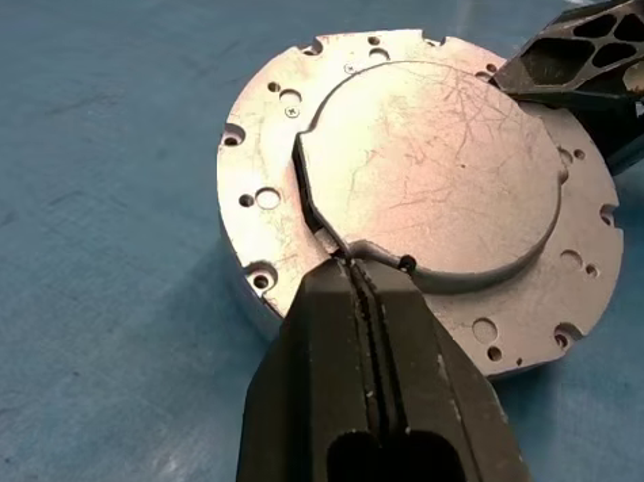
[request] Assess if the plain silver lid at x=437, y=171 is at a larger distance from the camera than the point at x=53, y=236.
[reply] No.
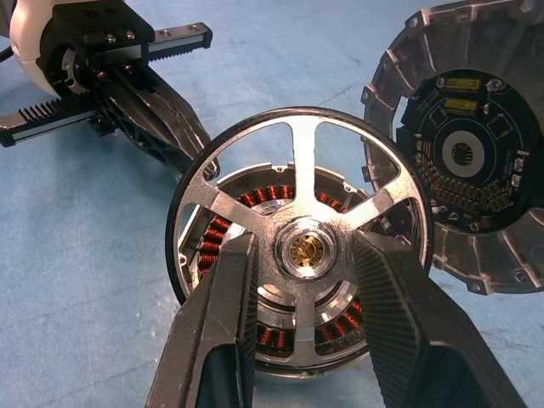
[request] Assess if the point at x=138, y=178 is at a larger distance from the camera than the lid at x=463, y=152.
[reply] Yes.
